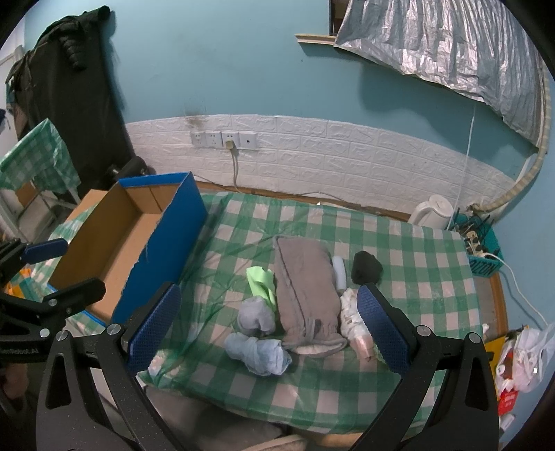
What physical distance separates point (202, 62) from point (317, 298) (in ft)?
2.895

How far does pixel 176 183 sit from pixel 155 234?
0.150 m

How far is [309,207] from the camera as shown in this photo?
44.3cm

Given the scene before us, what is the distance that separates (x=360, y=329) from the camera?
258 mm

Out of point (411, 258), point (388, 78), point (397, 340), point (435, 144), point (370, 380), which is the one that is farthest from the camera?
point (435, 144)

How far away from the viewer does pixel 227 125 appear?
2.740 feet

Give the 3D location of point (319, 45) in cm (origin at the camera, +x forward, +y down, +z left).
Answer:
(50.0, -58.2, -16.6)

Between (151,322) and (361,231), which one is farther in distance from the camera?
(361,231)

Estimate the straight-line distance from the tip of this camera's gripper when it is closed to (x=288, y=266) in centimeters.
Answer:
21.0

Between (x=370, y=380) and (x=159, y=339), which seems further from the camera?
(x=370, y=380)

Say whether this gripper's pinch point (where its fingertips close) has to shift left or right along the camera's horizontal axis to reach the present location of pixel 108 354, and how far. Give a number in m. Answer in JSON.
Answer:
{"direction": "left", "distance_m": 0.057}

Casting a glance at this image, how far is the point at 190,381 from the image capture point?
227 millimetres

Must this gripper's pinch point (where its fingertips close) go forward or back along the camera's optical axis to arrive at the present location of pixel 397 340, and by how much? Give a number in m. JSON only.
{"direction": "back", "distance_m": 0.066}

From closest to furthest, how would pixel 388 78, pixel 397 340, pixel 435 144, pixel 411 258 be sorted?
pixel 397 340
pixel 411 258
pixel 388 78
pixel 435 144

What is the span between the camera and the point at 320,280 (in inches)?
12.49

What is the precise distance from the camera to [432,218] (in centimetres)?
62.0

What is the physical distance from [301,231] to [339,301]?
0.171 metres

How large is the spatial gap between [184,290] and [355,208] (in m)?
0.837

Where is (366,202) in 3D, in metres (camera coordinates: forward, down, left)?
(0.904, -0.104, -0.446)

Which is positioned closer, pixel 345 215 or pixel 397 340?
pixel 397 340

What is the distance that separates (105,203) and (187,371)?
0.394 meters

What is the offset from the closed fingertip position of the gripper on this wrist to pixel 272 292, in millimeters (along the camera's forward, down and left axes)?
(186, 66, -5)

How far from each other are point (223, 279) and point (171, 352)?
0.506 ft

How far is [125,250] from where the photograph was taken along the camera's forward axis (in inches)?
16.16

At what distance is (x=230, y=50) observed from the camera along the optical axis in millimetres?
580

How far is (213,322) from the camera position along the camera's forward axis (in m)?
0.303

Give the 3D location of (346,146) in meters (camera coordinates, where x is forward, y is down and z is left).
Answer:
(0.752, -0.301, -0.300)
